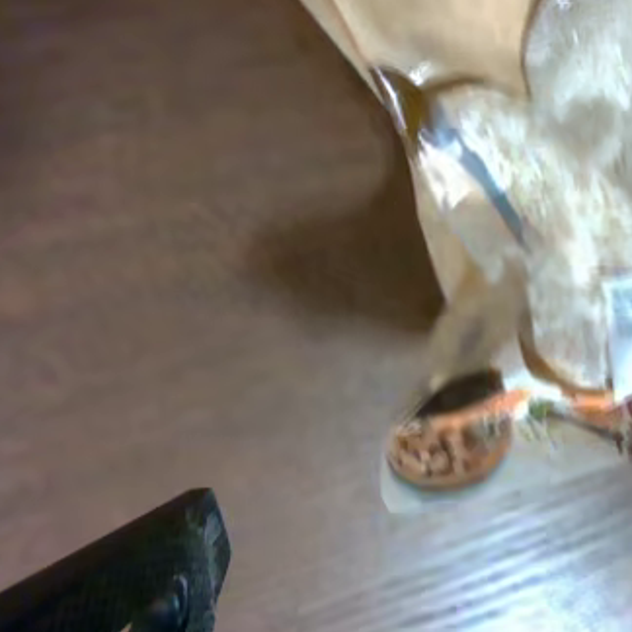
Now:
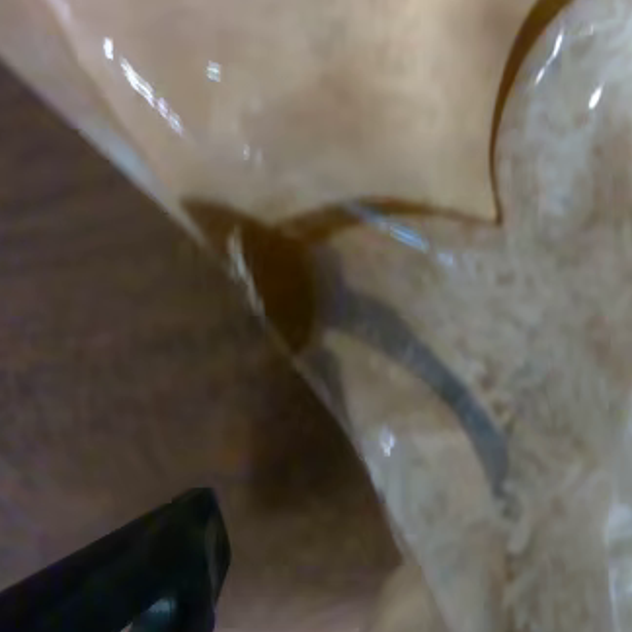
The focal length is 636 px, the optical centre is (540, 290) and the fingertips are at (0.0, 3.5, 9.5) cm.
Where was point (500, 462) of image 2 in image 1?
[520, 234]
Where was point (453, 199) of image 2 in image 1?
[504, 82]
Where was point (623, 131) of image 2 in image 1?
[592, 55]
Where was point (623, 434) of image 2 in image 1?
[583, 227]
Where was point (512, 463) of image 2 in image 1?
[525, 236]
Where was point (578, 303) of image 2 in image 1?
[566, 150]
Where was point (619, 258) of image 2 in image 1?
[587, 127]
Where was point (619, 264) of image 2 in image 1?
[587, 131]
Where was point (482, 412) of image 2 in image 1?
[511, 208]
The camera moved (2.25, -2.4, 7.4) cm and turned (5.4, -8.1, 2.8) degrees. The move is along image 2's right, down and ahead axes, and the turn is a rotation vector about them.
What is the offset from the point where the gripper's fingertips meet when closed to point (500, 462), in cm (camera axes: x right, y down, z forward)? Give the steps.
Same point in image 1: (520, 234)
Lens distortion: small
Corrected for the turn = (520, 234) rotated by (-5.4, 8.1, -2.8) degrees = (609, 293)
Parallax in y = 293 - 462 = -169 px
Pixels from centre = 293 - 290 = 3 px
Depth = (focal length * move down - pixels from centre * move ahead) / parallax = (636 * (-2.4) - 3 * 7.4) / (-169) = (-1526.4 - 22.2) / (-169) = -1548.6 / (-169) = 9.2 cm
Right of the camera = (x - centre x) * depth / focal length = (500 - 540) * 9.2 / 636 = -0.6 cm
Down from the camera = (y - centre y) * depth / focal length = (462 - 290) * 9.2 / 636 = 2.5 cm
From the fingertips = (right, down, depth) - fingertips = (-0.6, 2.5, 9.2) - (0.0, 3.5, 9.5) = (-0.6, -1.0, -0.3) cm
Would closing now pinch that exact spot? maybe
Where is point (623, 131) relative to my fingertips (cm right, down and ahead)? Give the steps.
Same point in image 1: (592, 55)
Lens distortion: small
Corrected for the turn = (592, 55) rotated by (-5.4, 8.1, -2.8) degrees = (671, 113)
Parallax in x = 671 - 623 = 48 px
Pixels from centre = 671 - 540 = 131 px
Depth = (focal length * move right - pixels from centre * move ahead) / parallax = (636 * 2.25 - 131 * 7.4) / 48 = (1431 - 969.4) / 48 = 461.6 / 48 = 9.6 cm
Right of the camera = (x - centre x) * depth / focal length = (623 - 540) * 9.6 / 636 = 1.3 cm
Down from the camera = (y - centre y) * depth / focal length = (131 - 290) * 9.6 / 636 = -2.4 cm
From the fingertips = (right, down, depth) - fingertips = (1.3, -2.4, 9.6) - (0.0, 3.5, 9.5) = (1.3, -5.9, 0.1) cm
Would closing now pinch that exact spot? no
